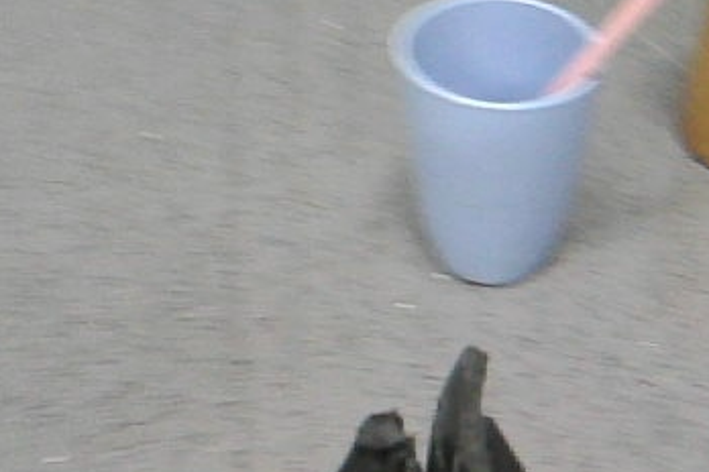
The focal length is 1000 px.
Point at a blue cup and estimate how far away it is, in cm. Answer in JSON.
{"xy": [475, 55], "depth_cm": 42.3}
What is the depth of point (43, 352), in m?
0.41
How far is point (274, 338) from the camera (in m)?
0.42
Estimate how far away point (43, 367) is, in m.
0.40
